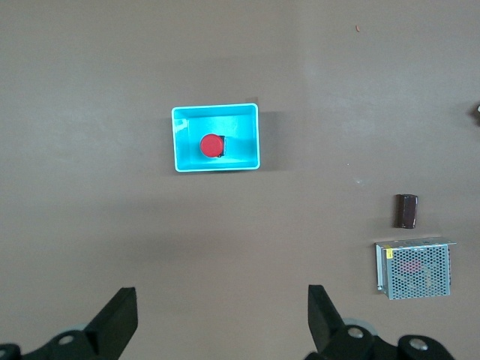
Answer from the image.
1. Measure the width of the button from the image.
Options: 2 centimetres | 4 centimetres
4 centimetres
2. Distance of the button near (211, 145) relative to the box near (244, 139)?
Options: 18 centimetres | 5 centimetres | 34 centimetres | 10 centimetres
10 centimetres
3. Which of these two is further from the camera: the button, the box?
Options: the box | the button
the box
